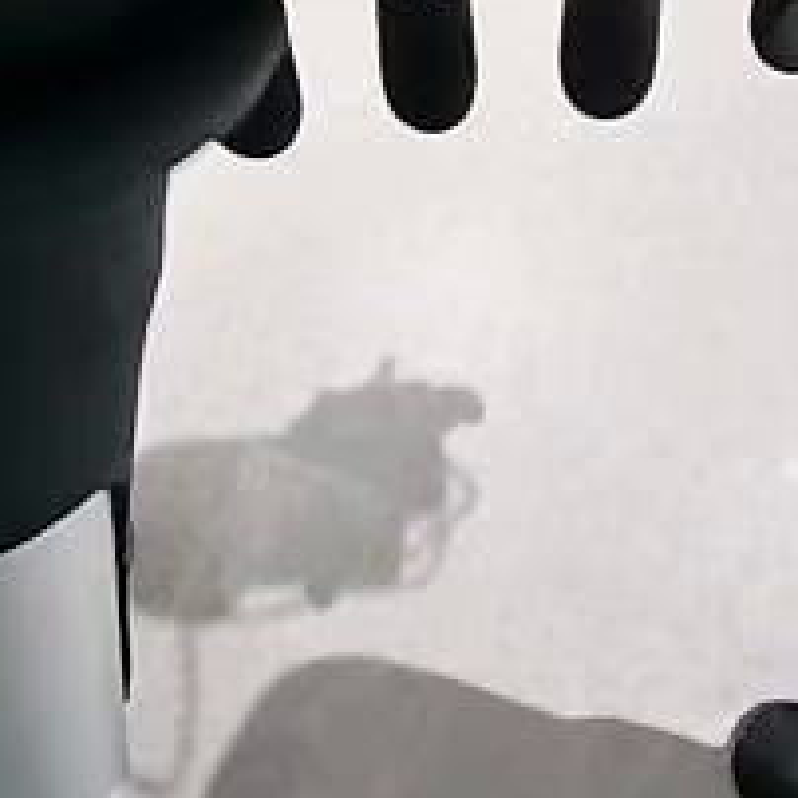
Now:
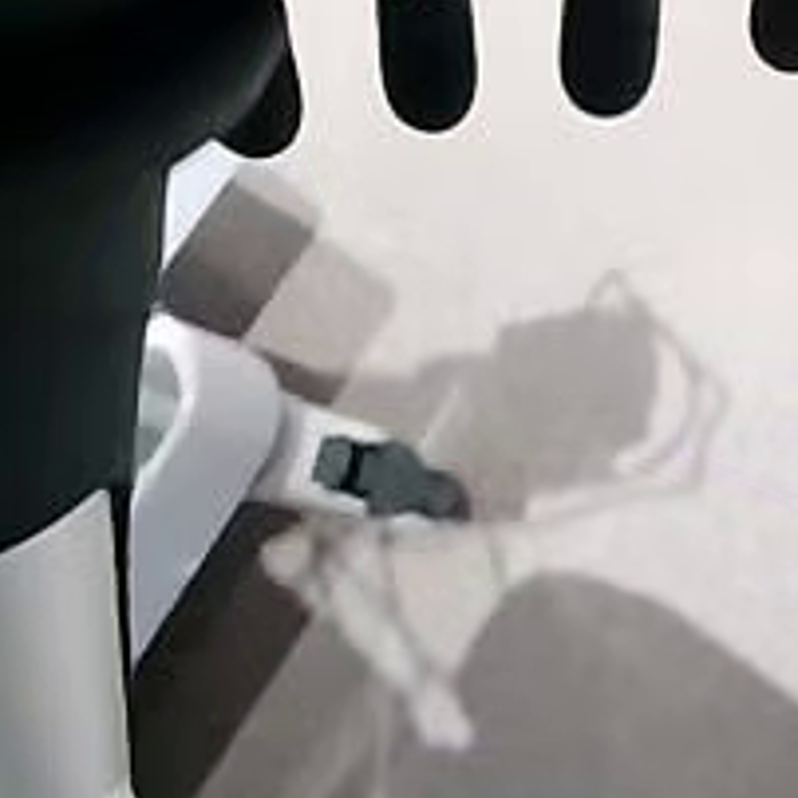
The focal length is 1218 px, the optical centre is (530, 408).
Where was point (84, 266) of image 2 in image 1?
on the gripper
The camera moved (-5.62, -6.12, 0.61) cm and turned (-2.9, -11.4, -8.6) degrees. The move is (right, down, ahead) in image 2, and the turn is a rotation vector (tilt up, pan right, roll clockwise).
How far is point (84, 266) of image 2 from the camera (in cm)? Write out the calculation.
Match in image 1: it moves with the camera, so can't triangulate
Estimated depth ≈ 6.4 cm
